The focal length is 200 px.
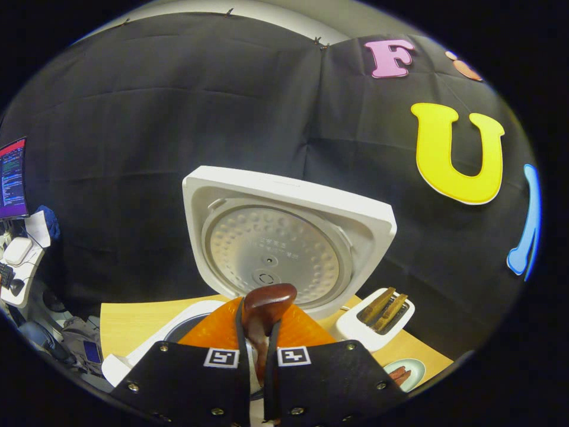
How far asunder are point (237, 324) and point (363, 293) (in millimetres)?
536

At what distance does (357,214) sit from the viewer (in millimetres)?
152

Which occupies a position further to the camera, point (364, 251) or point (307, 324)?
point (364, 251)

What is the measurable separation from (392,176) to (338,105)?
386 mm

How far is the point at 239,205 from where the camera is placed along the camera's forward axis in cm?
18.3

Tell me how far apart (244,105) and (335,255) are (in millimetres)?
815

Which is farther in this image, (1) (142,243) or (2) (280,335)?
(1) (142,243)

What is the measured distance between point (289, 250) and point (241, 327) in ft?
0.378

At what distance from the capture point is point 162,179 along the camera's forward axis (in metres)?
0.674

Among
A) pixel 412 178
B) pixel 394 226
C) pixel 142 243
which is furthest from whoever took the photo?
pixel 142 243

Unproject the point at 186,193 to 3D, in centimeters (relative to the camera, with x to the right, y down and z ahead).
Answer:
(-10.3, -2.5, 18.1)

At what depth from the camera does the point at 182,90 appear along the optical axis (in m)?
0.543

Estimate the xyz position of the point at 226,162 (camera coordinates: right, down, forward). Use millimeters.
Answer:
(-249, -260, 785)

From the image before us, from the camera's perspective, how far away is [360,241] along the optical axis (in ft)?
0.562

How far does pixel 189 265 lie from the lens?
0.884 meters

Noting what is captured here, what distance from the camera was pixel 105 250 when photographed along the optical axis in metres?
0.587

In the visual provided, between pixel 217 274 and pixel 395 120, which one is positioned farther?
pixel 395 120

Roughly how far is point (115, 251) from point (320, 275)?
3.092 feet

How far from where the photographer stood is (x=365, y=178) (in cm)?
55.3

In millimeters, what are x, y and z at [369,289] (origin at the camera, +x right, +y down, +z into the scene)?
(266, 253, 492)

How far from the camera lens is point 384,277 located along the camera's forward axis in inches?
18.41

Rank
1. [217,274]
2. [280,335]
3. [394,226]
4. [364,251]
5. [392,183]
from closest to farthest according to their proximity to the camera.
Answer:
[280,335] < [394,226] < [364,251] < [217,274] < [392,183]

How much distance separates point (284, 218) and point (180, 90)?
79.9 cm
